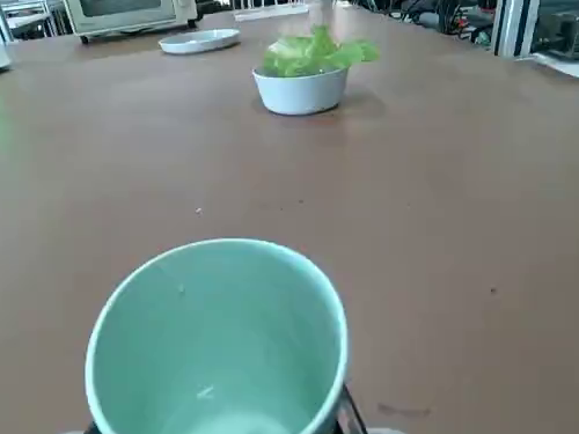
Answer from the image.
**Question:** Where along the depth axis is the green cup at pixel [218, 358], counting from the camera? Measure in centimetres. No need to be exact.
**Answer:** 16 centimetres.

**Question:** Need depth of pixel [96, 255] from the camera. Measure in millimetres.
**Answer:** 312 millimetres.

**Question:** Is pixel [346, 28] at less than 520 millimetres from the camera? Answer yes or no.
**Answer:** No.

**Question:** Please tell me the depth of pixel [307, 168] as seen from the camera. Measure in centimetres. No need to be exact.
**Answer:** 41 centimetres.

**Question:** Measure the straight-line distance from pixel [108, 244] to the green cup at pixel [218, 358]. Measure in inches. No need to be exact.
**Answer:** 8 inches.

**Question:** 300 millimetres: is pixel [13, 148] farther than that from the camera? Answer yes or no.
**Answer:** Yes.

